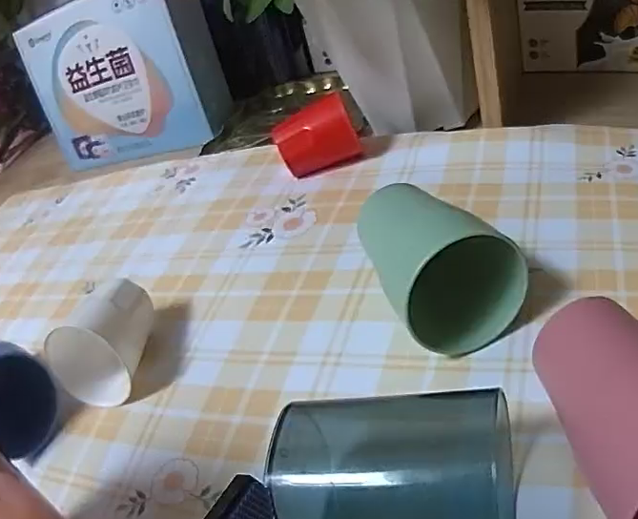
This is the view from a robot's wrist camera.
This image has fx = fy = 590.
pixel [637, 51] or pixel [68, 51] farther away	pixel [68, 51]
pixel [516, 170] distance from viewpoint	0.434 meters
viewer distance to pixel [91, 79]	0.709 meters
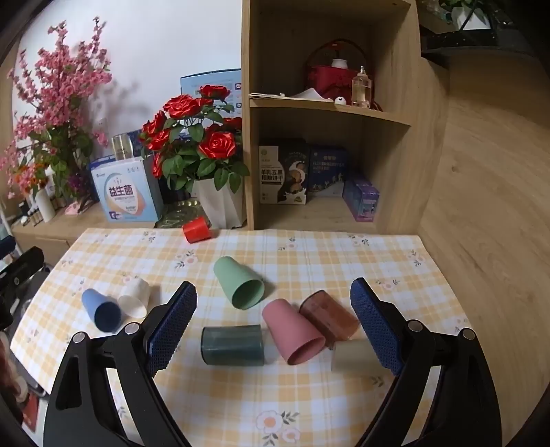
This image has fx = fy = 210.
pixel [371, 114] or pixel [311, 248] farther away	pixel [311, 248]
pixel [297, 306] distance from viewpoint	0.390 meters
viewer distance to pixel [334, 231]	0.595 meters
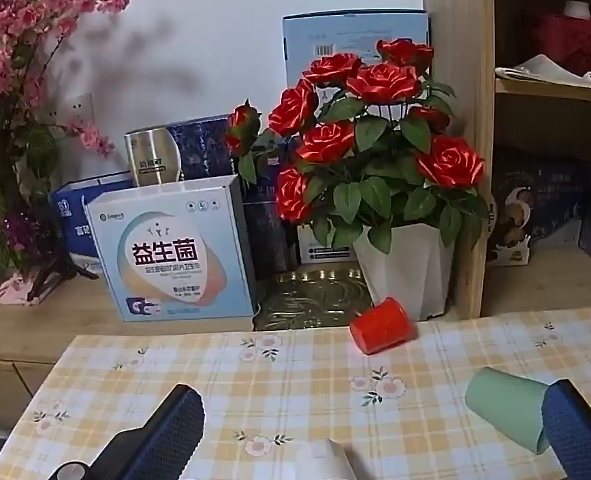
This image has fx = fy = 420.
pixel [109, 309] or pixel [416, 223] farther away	pixel [109, 309]
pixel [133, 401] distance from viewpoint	0.503 meters
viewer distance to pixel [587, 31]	0.538 meters
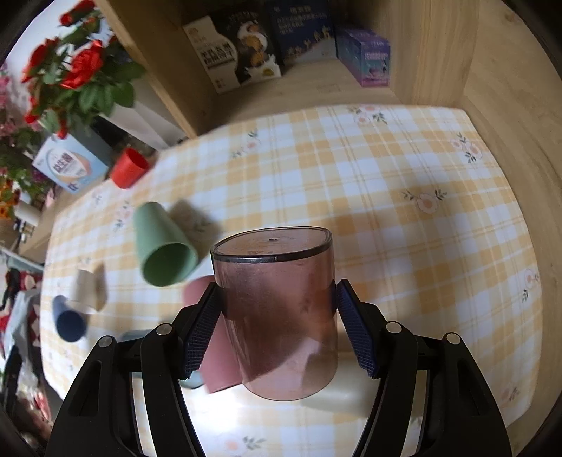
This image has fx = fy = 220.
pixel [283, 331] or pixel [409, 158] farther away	pixel [409, 158]
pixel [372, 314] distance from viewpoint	0.082 meters
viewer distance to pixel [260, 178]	0.284 meters
